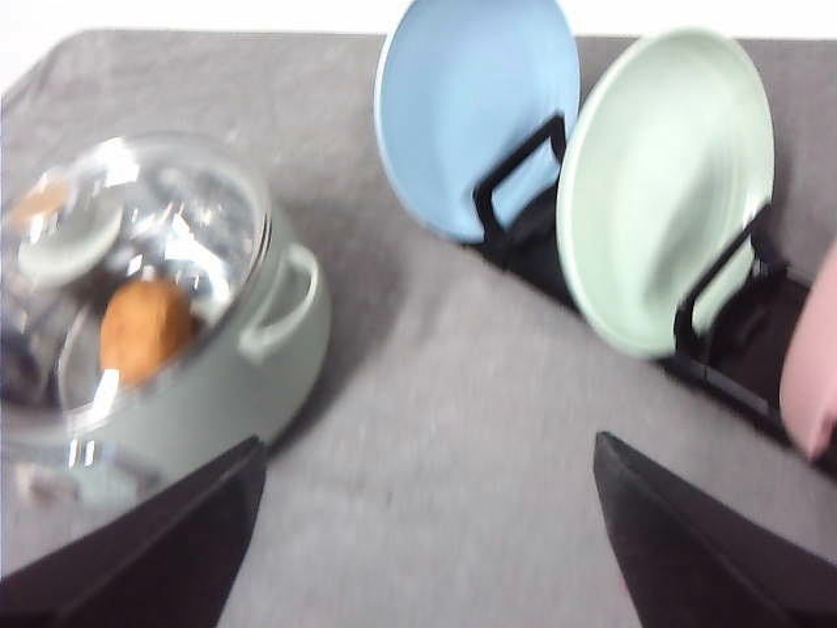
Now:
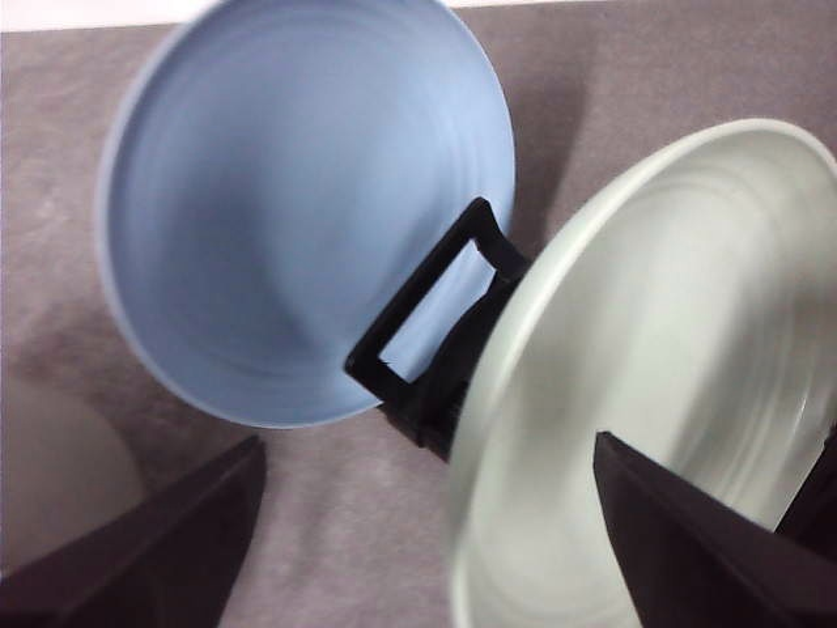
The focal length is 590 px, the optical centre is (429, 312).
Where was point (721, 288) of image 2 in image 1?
[696, 141]
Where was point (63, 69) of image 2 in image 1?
[242, 56]
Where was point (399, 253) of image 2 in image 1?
[504, 147]
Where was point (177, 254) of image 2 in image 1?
[398, 106]
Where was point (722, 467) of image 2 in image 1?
[693, 256]
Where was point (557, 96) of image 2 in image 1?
hidden
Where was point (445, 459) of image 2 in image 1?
[521, 274]
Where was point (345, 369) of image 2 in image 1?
[474, 194]
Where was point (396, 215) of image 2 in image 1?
[505, 124]
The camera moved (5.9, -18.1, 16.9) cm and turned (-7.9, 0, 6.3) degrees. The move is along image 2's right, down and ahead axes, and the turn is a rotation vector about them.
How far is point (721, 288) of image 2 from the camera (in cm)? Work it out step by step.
Same point in image 1: (696, 141)
Lens distortion: small
With the camera's turn undone = (696, 141) rotated by (7.9, 0, -6.3) degrees = (685, 18)
Parallax in y = 18 - 288 = -270 px
Pixels from centre = 18 - 312 = -294 px
Depth = (focal length × move down - pixels from centre × move ahead) / parallax = (590 × (-18.1) - (-294) × 16.9) / (-270) = (-10679 - (-4968.6)) / (-270) = -5710.4 / (-270) = 21.1 cm
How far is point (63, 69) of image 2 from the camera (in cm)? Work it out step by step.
Same point in image 1: (242, 56)
Lens distortion: small
With the camera's turn undone = (242, 56) rotated by (7.9, 0, -6.3) degrees = (195, -23)
Parallax in x = 195 - 63 = 132 px
Pixels from centre = 195 - 429 = -234 px
Depth = (focal length × move right - pixels from centre × move ahead) / parallax = (590 × 5.9 - (-234) × 16.9) / 132 = (3481 - (-3954.6)) / 132 = 7435.6 / 132 = 56.3 cm
